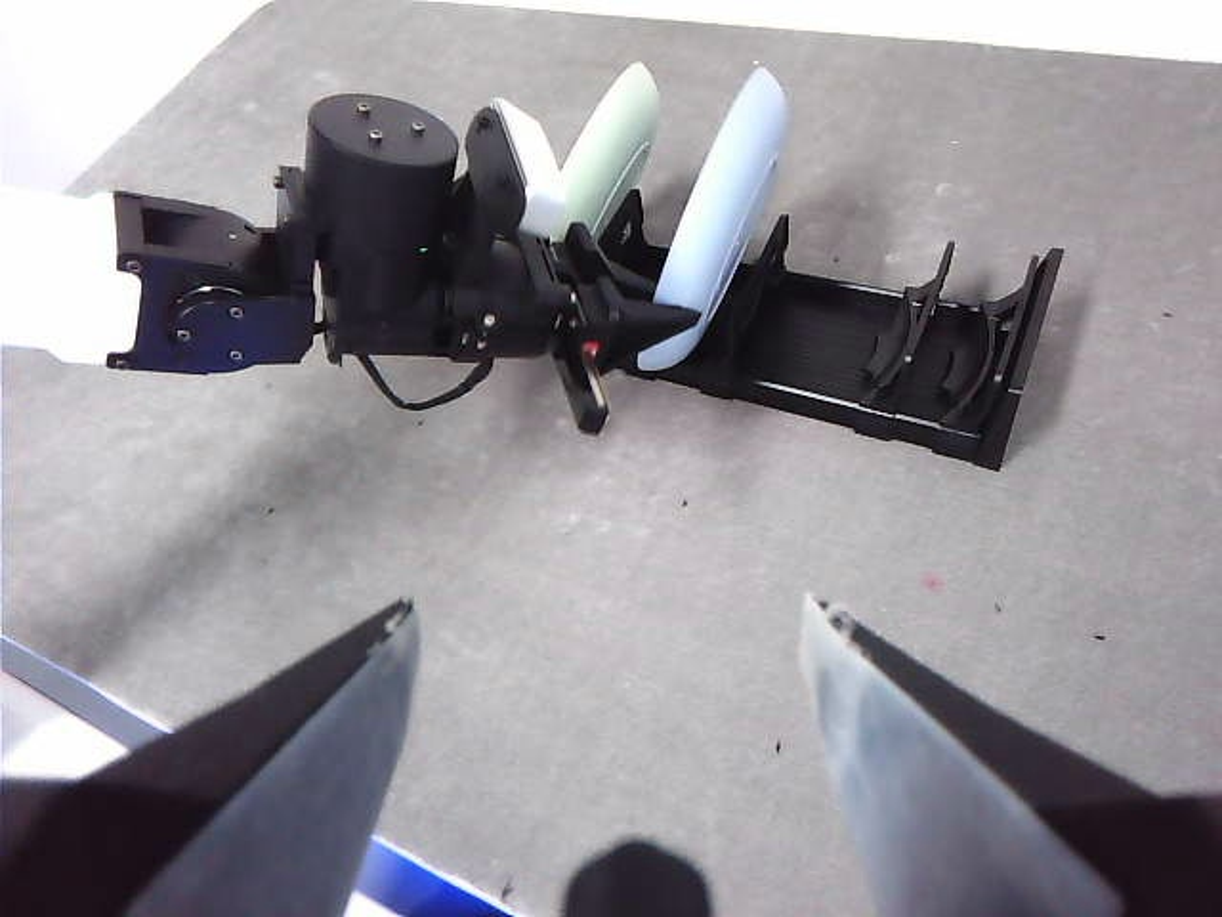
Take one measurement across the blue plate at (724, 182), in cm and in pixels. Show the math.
Actual size ≈ 17.9 cm
Opposite edges: (660, 370), (775, 76)
Apparent size = √((775 − 660)² + (370 − 76)²) = 316 px
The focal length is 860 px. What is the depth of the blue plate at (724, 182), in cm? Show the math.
Distance from the camera = focal length × actual size ÷ apparent size = 860 × 17.9 ÷ 316 = 48.7 cm
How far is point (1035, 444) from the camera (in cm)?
54.2
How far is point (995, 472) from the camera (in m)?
0.54
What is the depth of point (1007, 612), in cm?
48.7
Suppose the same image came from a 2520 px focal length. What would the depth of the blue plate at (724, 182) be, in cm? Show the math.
Distance from the camera = focal length × actual size ÷ apparent size = 2520 × 17.9 ÷ 316 = 142.7 cm
